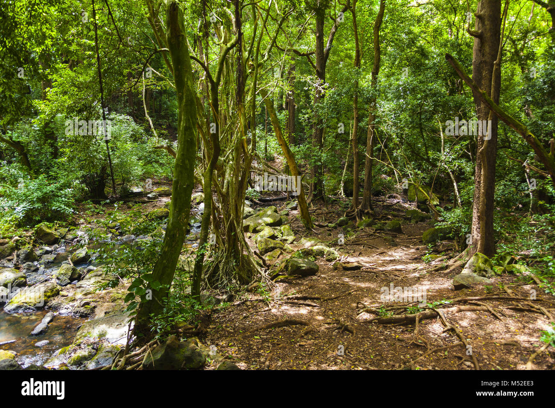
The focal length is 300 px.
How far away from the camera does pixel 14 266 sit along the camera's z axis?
25.5 feet

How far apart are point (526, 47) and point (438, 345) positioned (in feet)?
38.4

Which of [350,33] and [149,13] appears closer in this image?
[149,13]

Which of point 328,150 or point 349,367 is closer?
point 349,367

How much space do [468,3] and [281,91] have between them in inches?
415

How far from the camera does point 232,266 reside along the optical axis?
5.77m

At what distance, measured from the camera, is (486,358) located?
308 centimetres

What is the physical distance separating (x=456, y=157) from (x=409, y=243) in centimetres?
293

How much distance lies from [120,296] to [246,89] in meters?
5.22

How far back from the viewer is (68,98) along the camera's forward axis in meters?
6.23

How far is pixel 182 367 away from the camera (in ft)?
10.6

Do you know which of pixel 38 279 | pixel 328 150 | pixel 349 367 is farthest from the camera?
pixel 328 150

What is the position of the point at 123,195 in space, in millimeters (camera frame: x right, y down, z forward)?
(-7317, -415, 14109)

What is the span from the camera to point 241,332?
4301mm

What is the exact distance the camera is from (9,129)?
11.8m

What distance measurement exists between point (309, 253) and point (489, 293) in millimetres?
4250

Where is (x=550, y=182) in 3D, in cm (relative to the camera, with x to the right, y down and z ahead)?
(553, -45, 602)

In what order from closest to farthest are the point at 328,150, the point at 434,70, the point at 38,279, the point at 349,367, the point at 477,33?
the point at 349,367
the point at 477,33
the point at 38,279
the point at 434,70
the point at 328,150

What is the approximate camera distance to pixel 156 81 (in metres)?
7.09

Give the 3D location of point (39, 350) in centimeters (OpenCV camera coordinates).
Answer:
(-386, 238, 483)

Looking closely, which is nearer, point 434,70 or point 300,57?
point 434,70

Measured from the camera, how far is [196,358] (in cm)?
334

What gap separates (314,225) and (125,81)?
7.64 m
